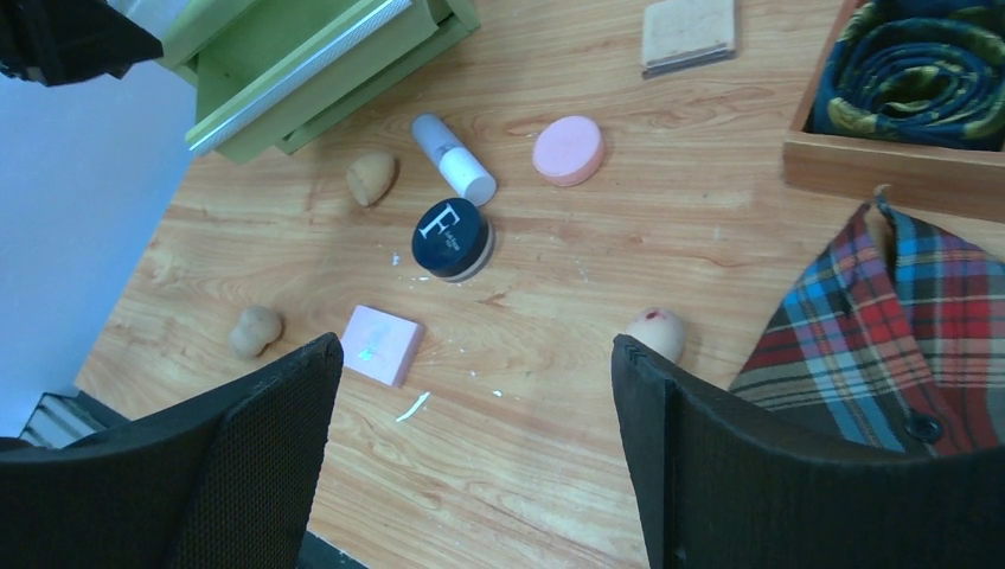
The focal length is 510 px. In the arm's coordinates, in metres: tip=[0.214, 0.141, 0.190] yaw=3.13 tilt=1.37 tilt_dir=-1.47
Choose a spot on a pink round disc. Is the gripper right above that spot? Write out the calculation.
Pink round disc: at (570, 141)
Spot straight below the gripper: (636, 444)
Error right in the picture ≈ -0.019 m
Error up in the picture ≈ 0.219 m
Picture right, in the arm's axes = (cos(yaw), sin(yaw)) = (cos(3.13), sin(3.13)) = (-1.000, 0.012)
Picture up, in the arm's axes = (-sin(yaw), cos(yaw)) = (-0.012, -1.000)
Move = error right · picture right + error up · picture up = -0.019 · (-1.000, 0.012) + 0.219 · (-0.012, -1.000) = (0.016, -0.219) m
New position = tip + move = (0.214, 0.141) + (0.016, -0.219) = (0.230, -0.078) m
Distance to move = √(0.016² + (-0.219)²) = 0.220 m
Lined up (within 0.02 m)? 0.220 ≥ 0.02, so no
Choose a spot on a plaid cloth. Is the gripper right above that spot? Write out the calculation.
Plaid cloth: at (874, 366)
Spot straight below the gripper: (636, 444)
Error right in the picture ≈ 0.121 m
Error up in the picture ≈ 0.023 m
Picture right, in the arm's axes = (cos(yaw), sin(yaw)) = (cos(3.13), sin(3.13)) = (-1.000, 0.012)
Picture up, in the arm's axes = (-sin(yaw), cos(yaw)) = (-0.012, -1.000)
Move = error right · picture right + error up · picture up = 0.121 · (-1.000, 0.012) + 0.023 · (-0.012, -1.000) = (-0.121, -0.022) m
New position = tip + move = (0.214, 0.141) + (-0.121, -0.022) = (0.093, 0.119) m
Distance to move = √((-0.121)² + (-0.022)²) = 0.123 m
Lined up (within 0.02 m)? 0.123 ≥ 0.02, so no
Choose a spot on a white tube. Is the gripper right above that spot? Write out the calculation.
White tube: at (466, 174)
Spot straight below the gripper: (636, 444)
Error right in the picture ≈ -0.103 m
Error up in the picture ≈ 0.210 m
Picture right, in the arm's axes = (cos(yaw), sin(yaw)) = (cos(3.13), sin(3.13)) = (-1.000, 0.012)
Picture up, in the arm's axes = (-sin(yaw), cos(yaw)) = (-0.012, -1.000)
Move = error right · picture right + error up · picture up = -0.103 · (-1.000, 0.012) + 0.210 · (-0.012, -1.000) = (0.100, -0.211) m
New position = tip + move = (0.214, 0.141) + (0.100, -0.211) = (0.314, -0.070) m
Distance to move = √(0.100² + (-0.211)²) = 0.233 m
Lined up (within 0.02 m)? 0.233 ≥ 0.02, so no
